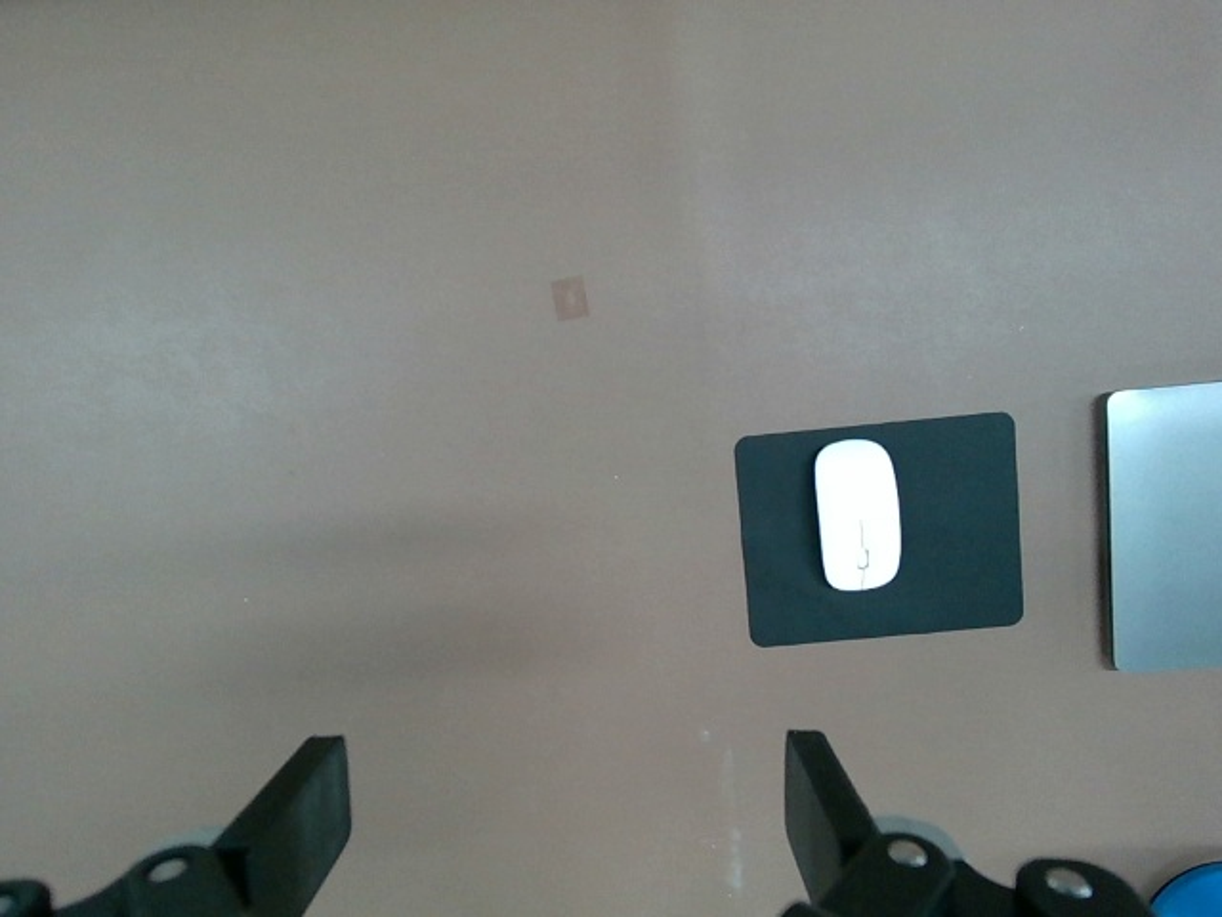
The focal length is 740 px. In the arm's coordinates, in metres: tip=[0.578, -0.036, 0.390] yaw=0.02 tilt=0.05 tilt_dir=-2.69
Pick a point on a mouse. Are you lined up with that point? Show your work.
Mouse: pixel (854, 472)
Spot straight below the gripper: (630, 490)
Offset right in the picture ≈ 0.164 m
Offset up in the picture ≈ 0.012 m
Picture right, in the arm's axes = (cos(yaw), sin(yaw)) = (cos(0.02), sin(0.02)) = (1.000, 0.020)
Picture up, in the arm's axes = (-sin(yaw), cos(yaw)) = (-0.020, 1.000)
Move = offset right × picture right + offset up × picture up = 0.164 × (1.000, 0.020) + 0.012 × (-0.020, 1.000) = (0.164, 0.015) m
New position = tip + move = (0.578, -0.036) + (0.164, 0.015) = (0.742, -0.021) m
Length of the move = √(0.164² + 0.015²) = 0.165 m
Lined up (within 0.02 m)? 0.165 ≥ 0.02, so no
